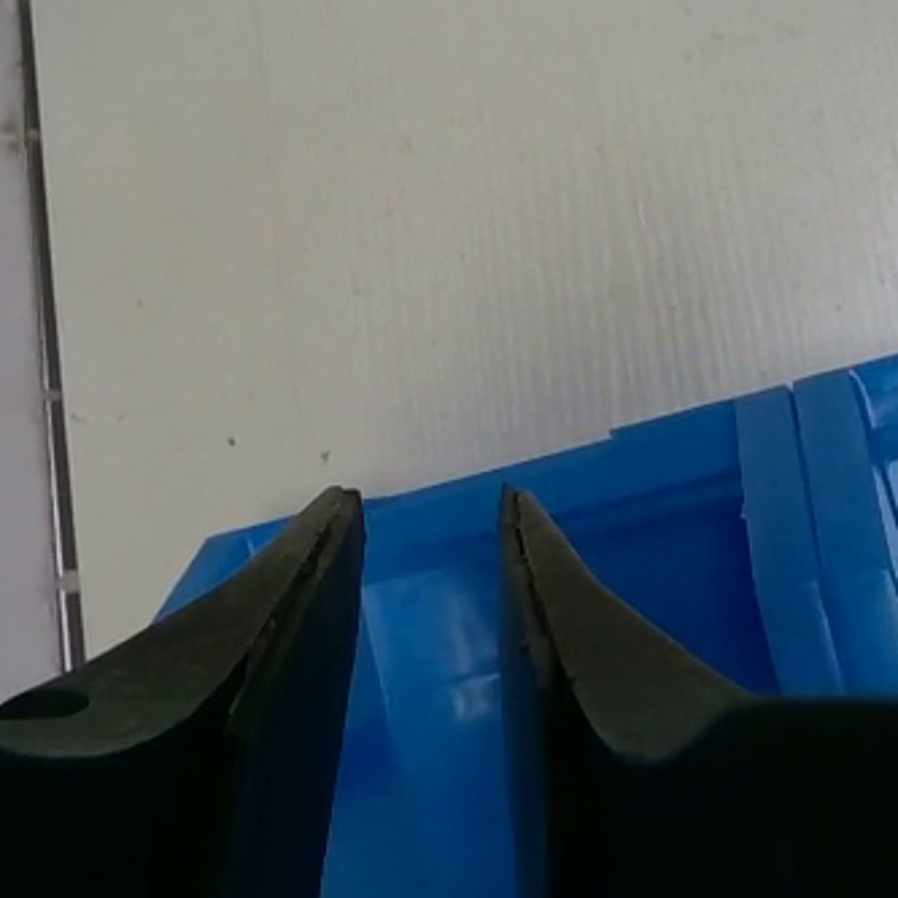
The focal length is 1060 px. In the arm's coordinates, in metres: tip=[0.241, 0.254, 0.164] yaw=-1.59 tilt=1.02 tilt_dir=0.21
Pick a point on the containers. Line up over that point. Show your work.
Containers: pixel (823, 519)
Going straight down, the gripper lands at: (597, 509)
Offset right in the picture ≈ 0.051 m
Offset up in the picture ≈ -0.001 m
Picture right, in the arm's axes = (cos(yaw), sin(yaw)) = (cos(-1.59), sin(-1.59)) = (-0.019, -1.000)
Picture up, in the arm's axes = (-sin(yaw), cos(yaw)) = (1.000, -0.019)
Move = offset right × picture right + offset up × picture up = 0.051 × (-0.019, -1.000) + (-0.001) × (1.000, -0.019) = (-0.002, -0.051) m
New position = tip + move = (0.241, 0.254) + (-0.002, -0.051) = (0.239, 0.203) m
Length of the move = √((-0.002)² + (-0.051)²) = 0.051 m
Already lined up (within 0.02 m)? 0.051 ≥ 0.02, so no
